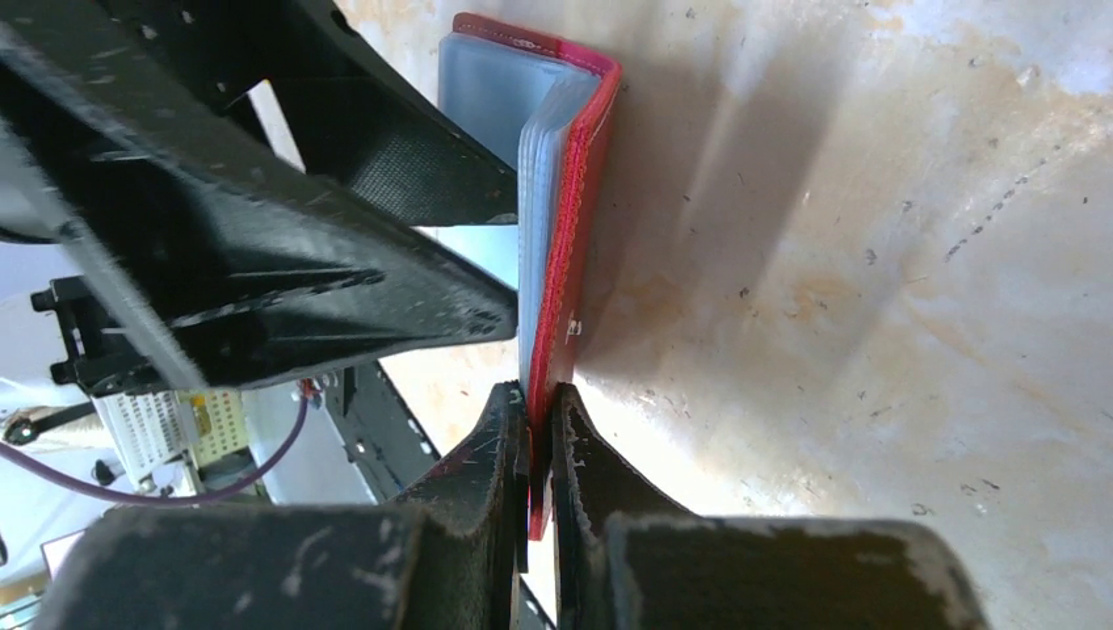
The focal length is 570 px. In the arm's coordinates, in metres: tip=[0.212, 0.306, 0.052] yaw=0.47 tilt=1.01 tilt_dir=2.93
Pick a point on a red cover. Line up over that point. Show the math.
Red cover: pixel (604, 68)
Spot straight below the gripper: (646, 361)
Offset right in the picture ~ -0.012 m
Offset up in the picture ~ 0.082 m
Picture right, in the arm's axes = (cos(yaw), sin(yaw)) = (cos(0.47), sin(0.47)) = (0.892, 0.453)
Picture up, in the arm's axes = (-sin(yaw), cos(yaw)) = (-0.453, 0.892)
Move = offset right * picture right + offset up * picture up = -0.012 * (0.892, 0.453) + 0.082 * (-0.453, 0.892) = (-0.048, 0.068) m
Goal = tip + move = (0.212, 0.306) + (-0.048, 0.068) = (0.164, 0.374) m
Distance to move = sqrt((-0.048)**2 + 0.068**2) = 0.083 m
Lined up already (within 0.02 m)? 0.083 >= 0.02, so no
